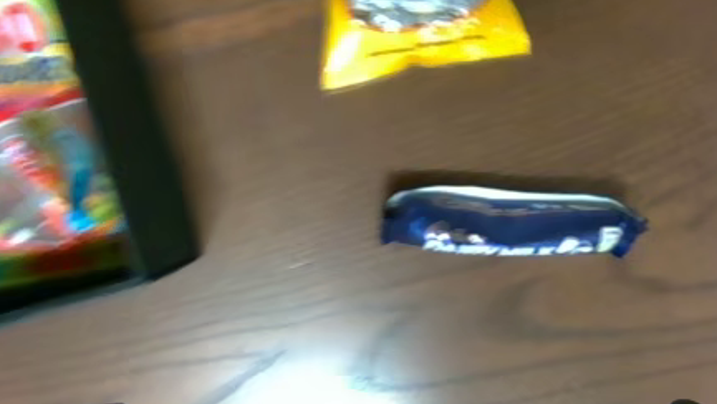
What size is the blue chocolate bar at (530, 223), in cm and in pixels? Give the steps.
True size ≈ 14.5 cm
Opposite edges: (385, 217), (645, 228)
Size in the image = √((645 − 385)² + (228 − 217)²) = 260 px
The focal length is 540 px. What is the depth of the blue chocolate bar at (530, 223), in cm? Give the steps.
Depth = focal length × true size ÷ size in the image = 540 × 14.5 ÷ 260 = 30.1 cm
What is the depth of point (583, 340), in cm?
33.6
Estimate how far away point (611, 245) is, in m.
0.306
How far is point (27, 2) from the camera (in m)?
0.249
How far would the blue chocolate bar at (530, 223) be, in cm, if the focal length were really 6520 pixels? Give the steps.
Depth = focal length × true size ÷ size in the image = 6520 × 14.5 ÷ 260 = 363.6 cm
